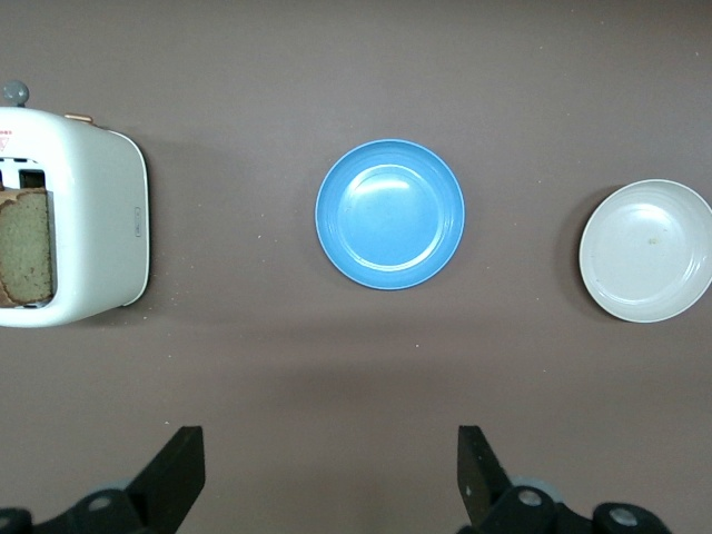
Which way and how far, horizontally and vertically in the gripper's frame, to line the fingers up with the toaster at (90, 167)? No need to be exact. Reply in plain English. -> Go 27 cm left and 15 cm up.
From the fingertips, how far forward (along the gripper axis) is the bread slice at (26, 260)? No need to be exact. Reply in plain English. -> Approx. 24 cm.
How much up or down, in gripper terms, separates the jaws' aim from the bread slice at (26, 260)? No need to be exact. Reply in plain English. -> 5 cm up in the wrist view.
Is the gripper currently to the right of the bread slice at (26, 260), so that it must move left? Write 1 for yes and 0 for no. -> 1
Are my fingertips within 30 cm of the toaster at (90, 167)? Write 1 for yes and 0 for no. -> 0
